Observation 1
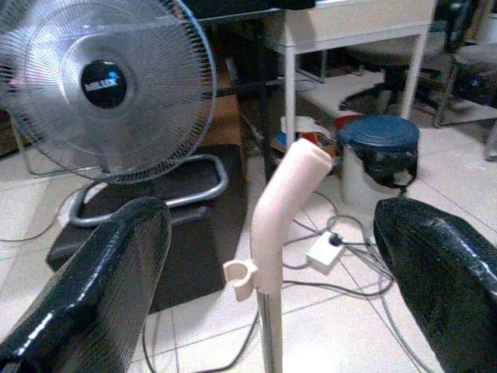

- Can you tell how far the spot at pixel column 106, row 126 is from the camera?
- 68.0 centimeters
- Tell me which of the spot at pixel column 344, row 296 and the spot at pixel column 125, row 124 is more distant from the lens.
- The spot at pixel column 344, row 296
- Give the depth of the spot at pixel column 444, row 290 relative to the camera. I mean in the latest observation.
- 6.9 centimeters
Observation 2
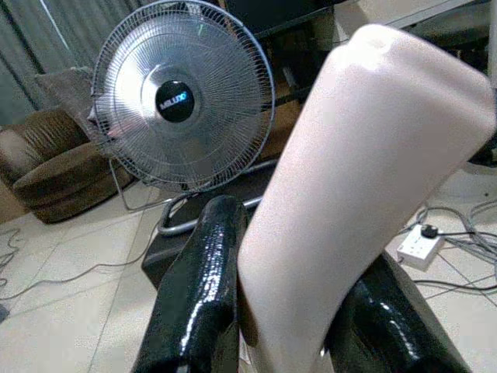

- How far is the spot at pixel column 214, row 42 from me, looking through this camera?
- 71.1 centimeters
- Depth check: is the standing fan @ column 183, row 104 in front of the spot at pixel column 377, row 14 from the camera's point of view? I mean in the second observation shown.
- Yes
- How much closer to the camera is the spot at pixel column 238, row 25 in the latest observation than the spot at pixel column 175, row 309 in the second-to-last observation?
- 18.4 centimeters
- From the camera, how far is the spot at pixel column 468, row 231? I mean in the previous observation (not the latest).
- 6.7 centimeters
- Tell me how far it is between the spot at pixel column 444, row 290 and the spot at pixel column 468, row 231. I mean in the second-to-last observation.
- 1.4 centimeters
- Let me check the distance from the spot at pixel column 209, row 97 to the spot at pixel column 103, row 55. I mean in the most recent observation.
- 28.2 centimeters
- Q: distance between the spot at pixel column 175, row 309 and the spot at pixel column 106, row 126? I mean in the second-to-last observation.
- 54.3 centimeters
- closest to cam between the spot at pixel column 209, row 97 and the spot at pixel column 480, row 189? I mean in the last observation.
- The spot at pixel column 209, row 97
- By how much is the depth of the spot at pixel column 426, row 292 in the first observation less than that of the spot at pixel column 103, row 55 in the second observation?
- 67.5 centimeters
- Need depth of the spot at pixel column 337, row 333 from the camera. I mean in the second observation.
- 6.1 centimeters
